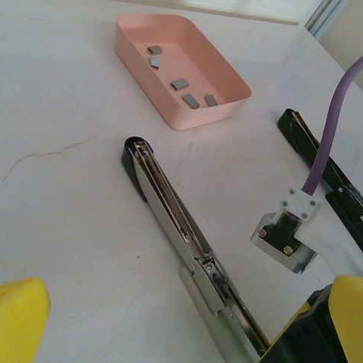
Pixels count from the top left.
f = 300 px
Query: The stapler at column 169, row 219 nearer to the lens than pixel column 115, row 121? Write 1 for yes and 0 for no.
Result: 1
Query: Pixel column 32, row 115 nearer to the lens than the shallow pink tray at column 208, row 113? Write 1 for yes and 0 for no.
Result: 1
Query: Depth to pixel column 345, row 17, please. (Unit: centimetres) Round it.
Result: It's about 72 centimetres away.
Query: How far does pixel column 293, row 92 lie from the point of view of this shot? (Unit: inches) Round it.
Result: About 21 inches.
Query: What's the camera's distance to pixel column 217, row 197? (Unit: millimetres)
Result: The camera is 338 millimetres from pixel column 217, row 197.
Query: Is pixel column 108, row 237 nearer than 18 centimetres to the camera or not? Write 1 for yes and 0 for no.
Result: 0
